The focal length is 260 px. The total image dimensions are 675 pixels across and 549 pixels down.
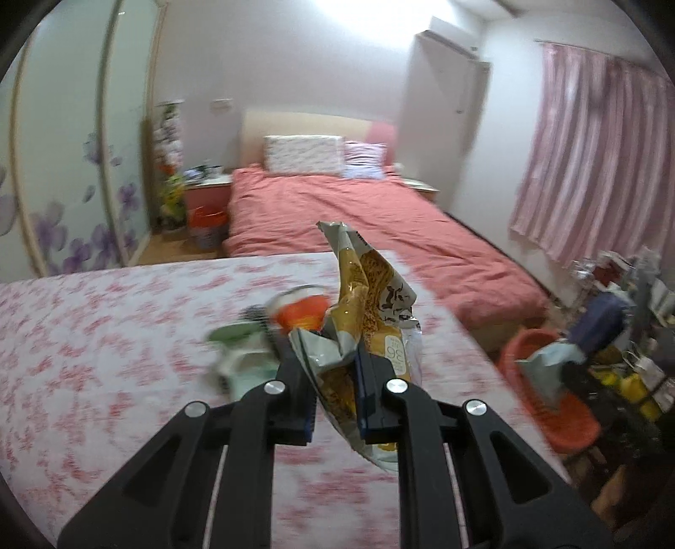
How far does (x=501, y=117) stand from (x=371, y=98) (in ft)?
4.965

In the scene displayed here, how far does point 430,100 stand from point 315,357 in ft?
9.848

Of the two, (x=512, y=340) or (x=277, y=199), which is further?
(x=277, y=199)

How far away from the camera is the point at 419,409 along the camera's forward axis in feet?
0.216

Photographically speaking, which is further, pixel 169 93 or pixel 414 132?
pixel 414 132

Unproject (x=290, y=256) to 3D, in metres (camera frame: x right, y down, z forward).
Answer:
(-0.089, -0.036, 0.494)

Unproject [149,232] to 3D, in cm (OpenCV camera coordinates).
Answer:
(-161.9, -37.3, 180.9)

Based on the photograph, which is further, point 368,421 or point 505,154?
point 505,154

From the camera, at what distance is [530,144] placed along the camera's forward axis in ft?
6.041

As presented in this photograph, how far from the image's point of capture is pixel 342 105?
1.991 metres

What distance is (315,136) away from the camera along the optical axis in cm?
195.2

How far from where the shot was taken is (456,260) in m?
1.131

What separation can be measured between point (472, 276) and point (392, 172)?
1.642 meters

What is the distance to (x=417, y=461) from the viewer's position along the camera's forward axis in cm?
4.8

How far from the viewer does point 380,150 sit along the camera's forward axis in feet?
7.310

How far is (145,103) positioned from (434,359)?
2421mm

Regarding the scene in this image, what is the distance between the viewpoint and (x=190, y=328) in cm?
30.7
